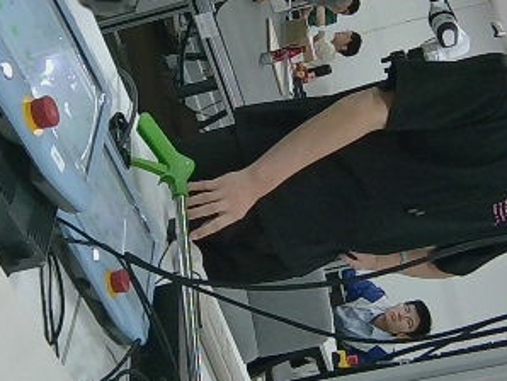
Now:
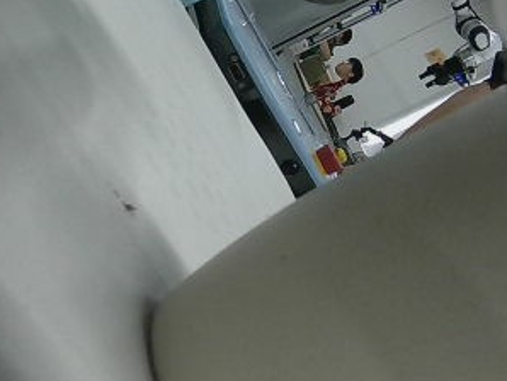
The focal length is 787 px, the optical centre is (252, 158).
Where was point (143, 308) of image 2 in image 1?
out of view
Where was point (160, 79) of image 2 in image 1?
out of view
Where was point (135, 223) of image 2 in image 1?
out of view
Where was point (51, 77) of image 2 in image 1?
out of view
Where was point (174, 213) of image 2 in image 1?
out of view
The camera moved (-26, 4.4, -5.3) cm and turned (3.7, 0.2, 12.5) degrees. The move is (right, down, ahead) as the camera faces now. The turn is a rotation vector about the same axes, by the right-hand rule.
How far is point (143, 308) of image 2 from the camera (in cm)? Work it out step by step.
Same point in image 1: out of view, so can't triangulate
Depth by eye ≈ 20.4 cm
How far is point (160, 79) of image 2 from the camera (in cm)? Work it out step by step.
Same point in image 1: out of view, so can't triangulate
Depth by eye ≈ 34.7 cm
